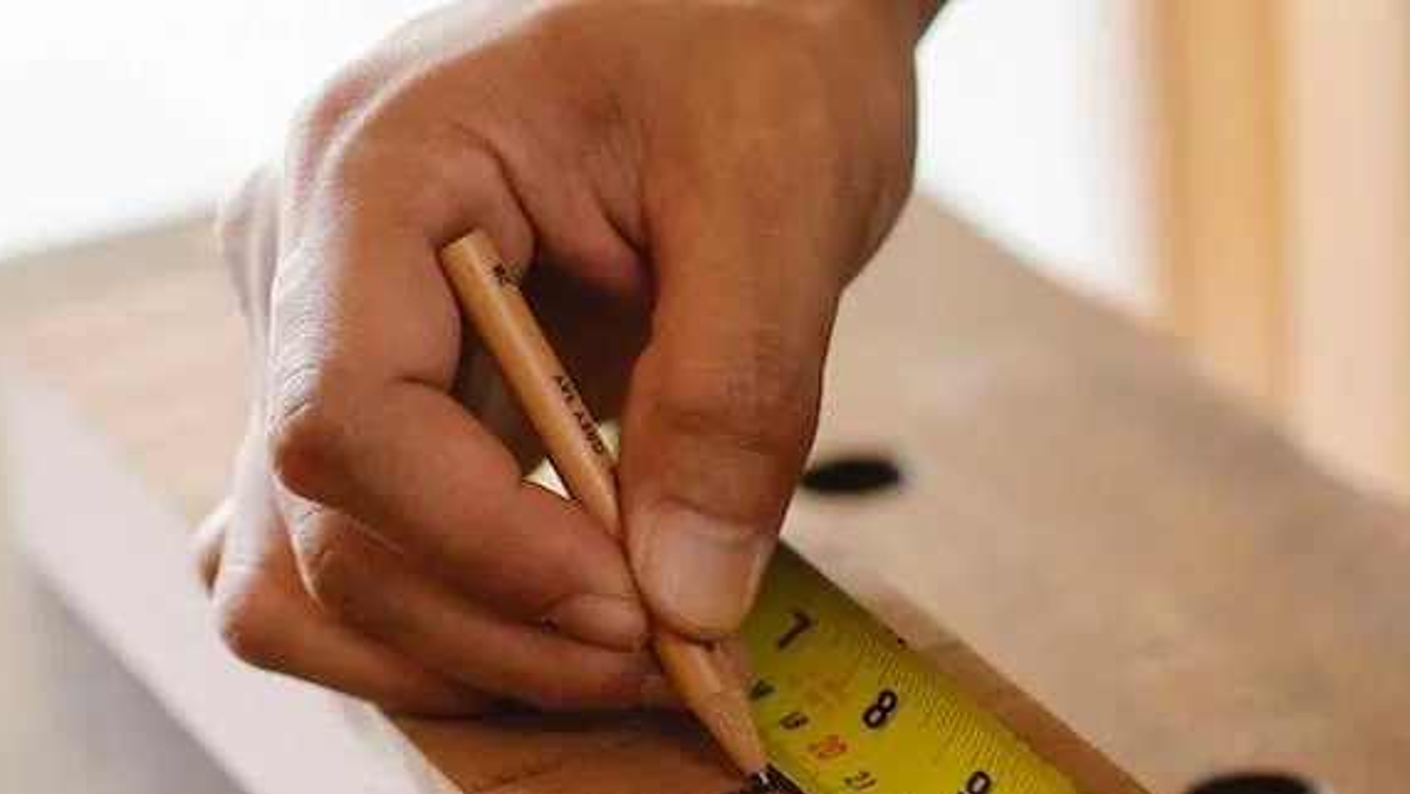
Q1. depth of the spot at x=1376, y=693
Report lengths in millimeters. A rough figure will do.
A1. 701mm, roughly.

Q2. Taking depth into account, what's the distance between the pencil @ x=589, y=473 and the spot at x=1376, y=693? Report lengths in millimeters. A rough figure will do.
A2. 154mm

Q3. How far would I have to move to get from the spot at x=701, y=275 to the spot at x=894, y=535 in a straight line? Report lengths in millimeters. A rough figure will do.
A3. About 146mm apart.

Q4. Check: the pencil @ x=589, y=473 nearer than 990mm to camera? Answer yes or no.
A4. yes

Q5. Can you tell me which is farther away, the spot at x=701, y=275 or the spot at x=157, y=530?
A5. It's the spot at x=157, y=530.

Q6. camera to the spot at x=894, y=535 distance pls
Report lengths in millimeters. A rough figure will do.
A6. I'd estimate 753mm.

